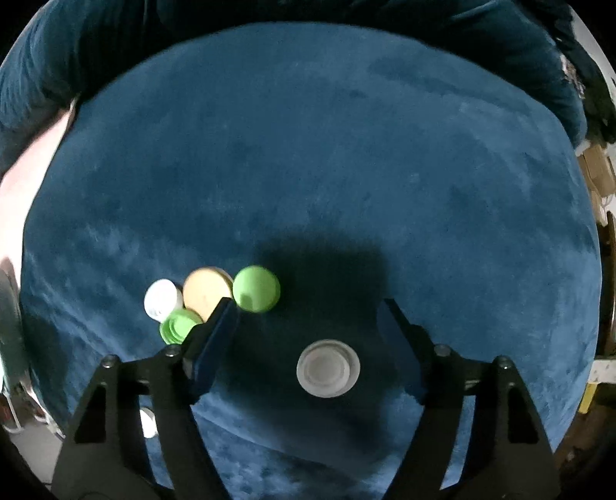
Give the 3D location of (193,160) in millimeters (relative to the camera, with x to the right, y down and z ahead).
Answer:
(-100, -77, 188)

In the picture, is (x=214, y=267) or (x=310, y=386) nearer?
(x=310, y=386)

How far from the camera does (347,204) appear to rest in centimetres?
17.5

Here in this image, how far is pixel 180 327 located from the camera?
0.432 ft

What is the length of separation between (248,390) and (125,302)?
123mm

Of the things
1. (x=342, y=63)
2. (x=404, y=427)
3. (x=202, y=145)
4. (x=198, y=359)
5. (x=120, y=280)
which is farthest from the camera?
(x=342, y=63)

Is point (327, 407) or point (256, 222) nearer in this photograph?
point (327, 407)

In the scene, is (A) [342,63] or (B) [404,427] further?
(A) [342,63]

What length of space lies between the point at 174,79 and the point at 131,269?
0.819 ft

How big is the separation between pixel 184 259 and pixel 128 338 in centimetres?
8.8

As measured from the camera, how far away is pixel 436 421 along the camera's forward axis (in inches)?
1.73

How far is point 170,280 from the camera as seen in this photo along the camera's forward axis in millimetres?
159

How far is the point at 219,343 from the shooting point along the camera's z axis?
0.294 feet

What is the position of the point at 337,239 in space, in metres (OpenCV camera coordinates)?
(0.024, -0.005, 0.168)

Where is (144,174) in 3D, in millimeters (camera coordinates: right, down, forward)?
(-155, -70, 186)

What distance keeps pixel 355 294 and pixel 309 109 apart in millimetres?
171

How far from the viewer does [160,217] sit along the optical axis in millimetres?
173

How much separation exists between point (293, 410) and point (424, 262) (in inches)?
5.57

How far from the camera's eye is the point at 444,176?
18.0cm

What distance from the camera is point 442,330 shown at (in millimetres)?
145

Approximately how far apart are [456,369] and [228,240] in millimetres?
159

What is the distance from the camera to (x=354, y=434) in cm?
12.8

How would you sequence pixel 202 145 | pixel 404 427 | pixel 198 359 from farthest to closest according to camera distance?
pixel 202 145 → pixel 404 427 → pixel 198 359
